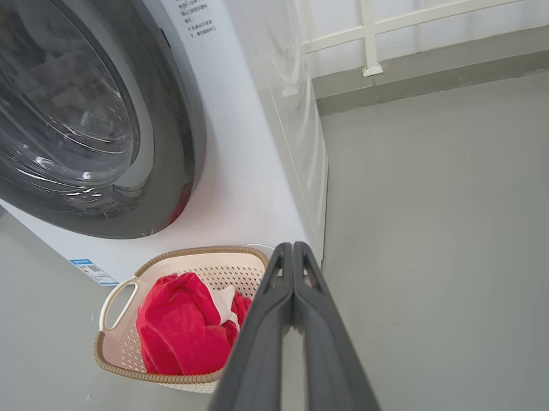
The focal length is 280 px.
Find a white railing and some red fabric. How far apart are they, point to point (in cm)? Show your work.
White railing: pixel (373, 27), depth ~ 104.4 cm
Red fabric: pixel (185, 341), depth ~ 42.0 cm
Difference in the image plane ~ 103.3 cm
Depth difference = 104.4 - 42.0 = 62.4 cm
Straight-line distance = sqrt(difference in the image plane**2 + depth difference**2) = sqrt(103.3**2 + 62.4**2) = 120.7 cm
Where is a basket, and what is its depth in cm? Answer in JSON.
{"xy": [226, 266], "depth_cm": 55.9}
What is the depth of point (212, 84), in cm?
32.9
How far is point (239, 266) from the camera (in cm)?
54.7
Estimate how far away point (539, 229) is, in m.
0.52
